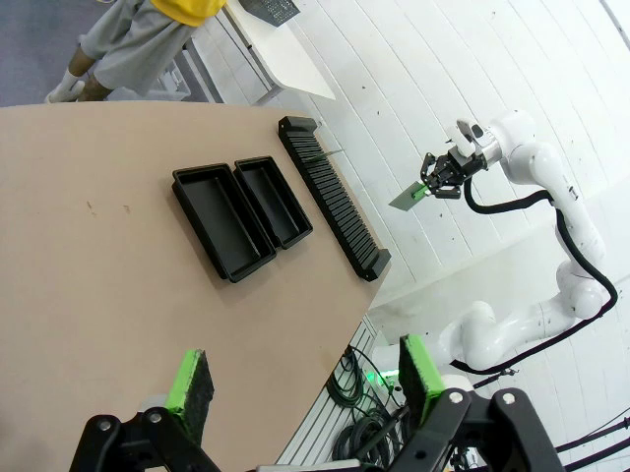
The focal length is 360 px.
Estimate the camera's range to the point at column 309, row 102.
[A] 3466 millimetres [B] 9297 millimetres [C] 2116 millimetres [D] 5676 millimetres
[C] 2116 millimetres
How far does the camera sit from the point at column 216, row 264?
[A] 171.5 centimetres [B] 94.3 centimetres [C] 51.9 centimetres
[C] 51.9 centimetres
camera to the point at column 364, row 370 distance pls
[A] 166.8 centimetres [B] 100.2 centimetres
[B] 100.2 centimetres
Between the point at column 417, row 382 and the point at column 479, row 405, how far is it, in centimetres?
2.4 centimetres
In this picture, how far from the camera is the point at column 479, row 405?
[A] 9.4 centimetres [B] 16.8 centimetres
[A] 9.4 centimetres
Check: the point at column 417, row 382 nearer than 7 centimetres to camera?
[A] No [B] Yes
[A] No
